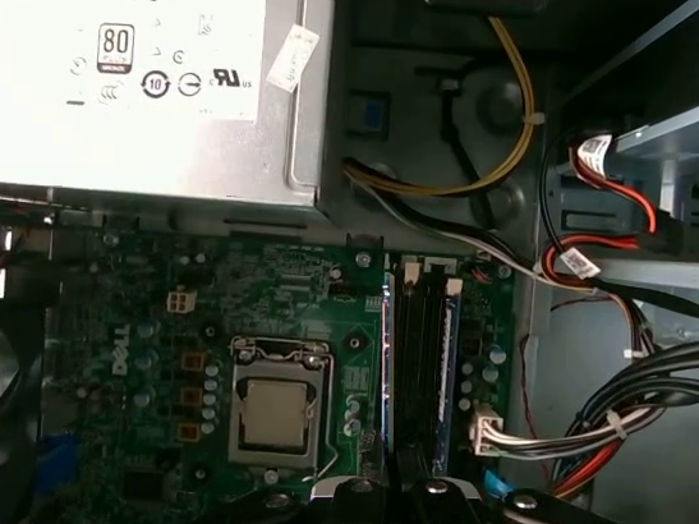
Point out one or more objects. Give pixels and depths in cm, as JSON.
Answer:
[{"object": "socket", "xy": [272, 417], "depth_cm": 25.9}]

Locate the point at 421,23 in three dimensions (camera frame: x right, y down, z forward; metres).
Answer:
(0.033, -0.110, 0.231)

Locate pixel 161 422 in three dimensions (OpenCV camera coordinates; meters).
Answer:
(-0.098, 0.083, 0.265)

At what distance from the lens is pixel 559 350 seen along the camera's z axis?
0.28 metres

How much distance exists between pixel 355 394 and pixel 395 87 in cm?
16.3

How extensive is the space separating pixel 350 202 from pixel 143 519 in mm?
199

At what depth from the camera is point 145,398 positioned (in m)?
0.26

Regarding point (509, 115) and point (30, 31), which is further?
point (509, 115)

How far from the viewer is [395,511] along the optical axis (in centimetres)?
11.4

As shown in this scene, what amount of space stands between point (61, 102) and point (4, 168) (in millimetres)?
21

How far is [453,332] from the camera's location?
24.5cm

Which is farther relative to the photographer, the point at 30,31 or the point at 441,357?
the point at 441,357

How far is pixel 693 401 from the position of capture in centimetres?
19.6

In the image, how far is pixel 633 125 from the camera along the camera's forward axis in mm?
190

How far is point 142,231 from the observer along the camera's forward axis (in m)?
0.26

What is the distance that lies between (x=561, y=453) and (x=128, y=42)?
216mm

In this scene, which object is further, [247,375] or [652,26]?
[247,375]

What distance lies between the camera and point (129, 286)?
264 millimetres
